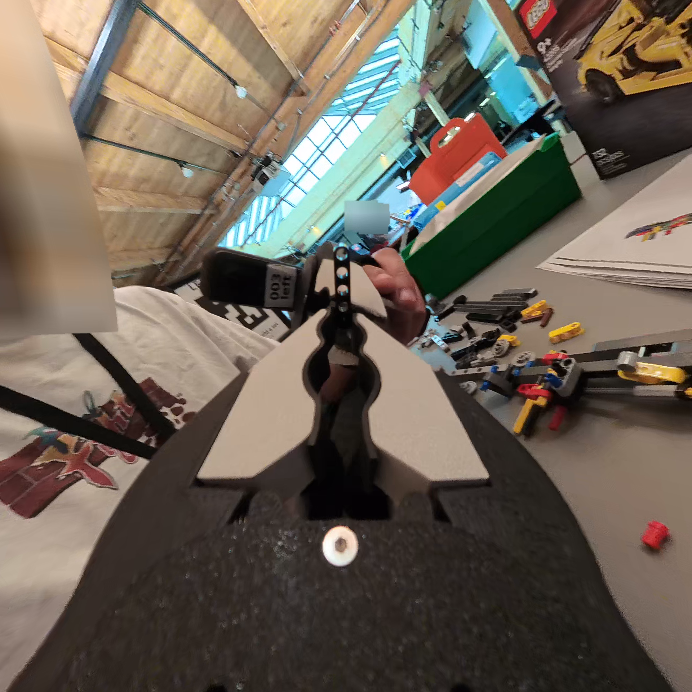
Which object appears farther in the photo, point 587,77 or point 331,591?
point 587,77

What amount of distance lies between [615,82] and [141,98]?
12.536ft

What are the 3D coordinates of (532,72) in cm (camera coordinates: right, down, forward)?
(248.0, -362.3, 385.3)

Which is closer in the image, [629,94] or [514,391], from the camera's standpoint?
[514,391]

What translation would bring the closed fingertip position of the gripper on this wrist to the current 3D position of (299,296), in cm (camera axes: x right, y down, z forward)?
(-4.1, -3.0, 11.0)

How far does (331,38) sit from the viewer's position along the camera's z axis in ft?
13.021

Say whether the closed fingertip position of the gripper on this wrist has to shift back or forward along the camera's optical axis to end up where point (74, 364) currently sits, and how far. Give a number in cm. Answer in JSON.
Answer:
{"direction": "forward", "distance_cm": 13.6}

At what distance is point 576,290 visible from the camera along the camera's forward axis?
0.916 ft

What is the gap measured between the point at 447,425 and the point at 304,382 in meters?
0.044

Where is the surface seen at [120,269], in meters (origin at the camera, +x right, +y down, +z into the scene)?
(-3.354, -1.143, 4.312)

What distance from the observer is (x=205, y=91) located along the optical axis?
3402mm

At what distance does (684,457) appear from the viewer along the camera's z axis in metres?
0.129

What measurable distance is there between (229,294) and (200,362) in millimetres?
185

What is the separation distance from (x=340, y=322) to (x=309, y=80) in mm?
5659

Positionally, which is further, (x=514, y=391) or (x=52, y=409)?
(x=52, y=409)

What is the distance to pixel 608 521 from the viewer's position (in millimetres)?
131

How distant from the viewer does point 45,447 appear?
0.792ft

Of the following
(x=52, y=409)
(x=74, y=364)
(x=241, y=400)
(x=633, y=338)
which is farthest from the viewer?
(x=74, y=364)

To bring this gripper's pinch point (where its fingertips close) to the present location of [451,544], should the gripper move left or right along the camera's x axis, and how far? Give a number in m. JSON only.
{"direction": "right", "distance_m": 0.019}

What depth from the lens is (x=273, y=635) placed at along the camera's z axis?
1.59 inches

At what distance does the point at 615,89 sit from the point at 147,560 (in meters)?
0.583

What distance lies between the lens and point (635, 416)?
0.156 m

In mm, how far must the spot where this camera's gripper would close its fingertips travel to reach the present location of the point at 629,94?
478

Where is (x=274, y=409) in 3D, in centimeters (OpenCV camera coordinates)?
(-2.0, 1.8, 8.1)

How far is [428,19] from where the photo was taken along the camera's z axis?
15.156 ft

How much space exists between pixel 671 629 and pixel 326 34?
592.1 cm

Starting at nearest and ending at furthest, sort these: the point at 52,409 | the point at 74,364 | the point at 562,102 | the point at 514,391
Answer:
1. the point at 514,391
2. the point at 52,409
3. the point at 74,364
4. the point at 562,102
